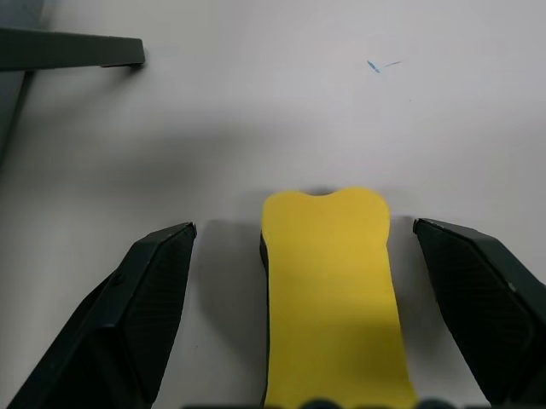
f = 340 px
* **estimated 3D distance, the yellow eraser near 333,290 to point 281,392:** 2.6cm
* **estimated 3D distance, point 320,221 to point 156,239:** 4.2cm
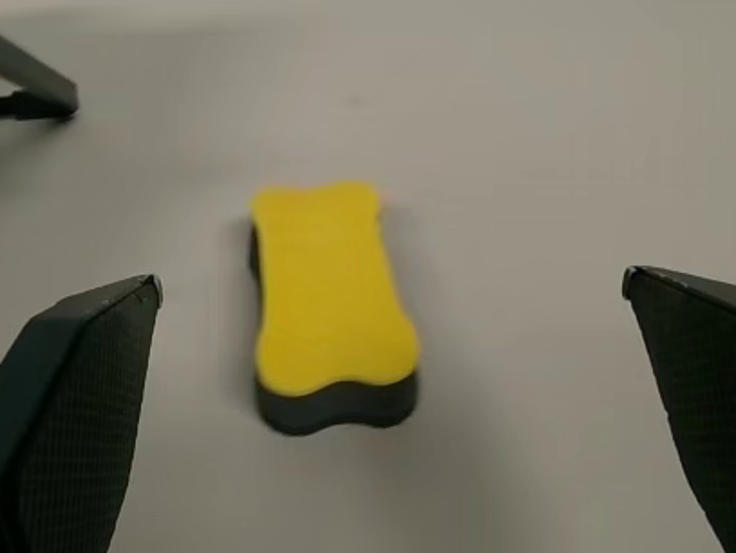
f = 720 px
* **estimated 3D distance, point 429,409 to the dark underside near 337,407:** 2.7cm
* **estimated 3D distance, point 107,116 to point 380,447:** 15.5cm
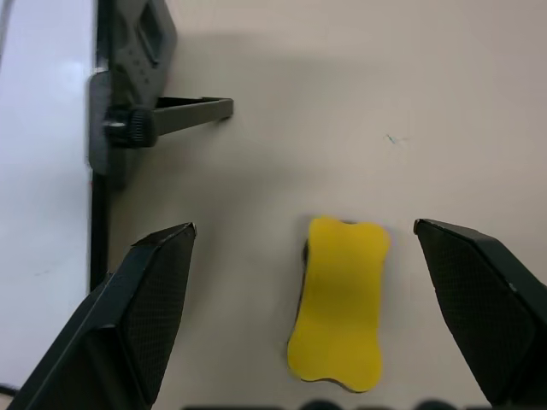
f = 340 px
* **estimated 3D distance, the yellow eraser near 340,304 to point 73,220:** 11.7cm
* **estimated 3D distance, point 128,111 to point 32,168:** 5.3cm
